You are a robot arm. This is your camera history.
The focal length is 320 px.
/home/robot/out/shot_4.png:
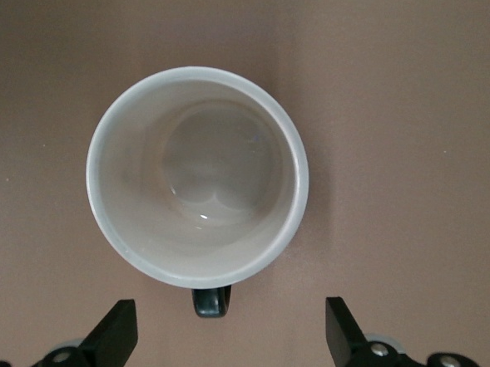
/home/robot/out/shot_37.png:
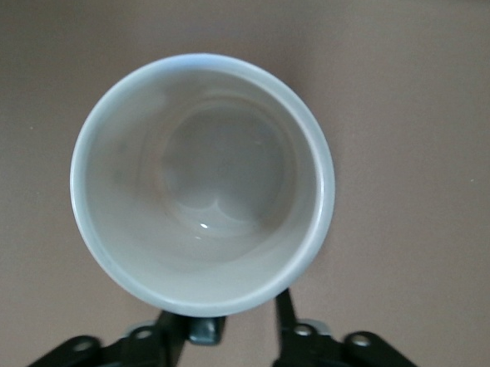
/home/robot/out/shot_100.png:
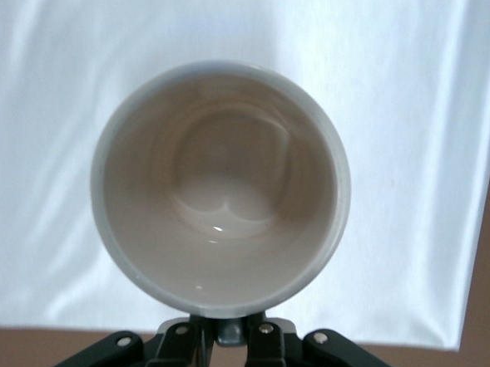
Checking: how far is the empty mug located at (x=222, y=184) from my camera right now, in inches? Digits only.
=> 8
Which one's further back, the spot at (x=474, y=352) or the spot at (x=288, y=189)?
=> spot at (x=474, y=352)
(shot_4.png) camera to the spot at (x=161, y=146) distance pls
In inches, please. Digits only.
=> 9
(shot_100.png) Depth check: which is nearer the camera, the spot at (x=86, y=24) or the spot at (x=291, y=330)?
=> spot at (x=291, y=330)
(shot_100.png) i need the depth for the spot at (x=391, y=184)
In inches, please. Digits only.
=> 11
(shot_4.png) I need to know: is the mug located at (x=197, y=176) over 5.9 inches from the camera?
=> yep
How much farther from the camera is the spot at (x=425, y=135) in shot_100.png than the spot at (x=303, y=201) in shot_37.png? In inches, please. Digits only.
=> 5
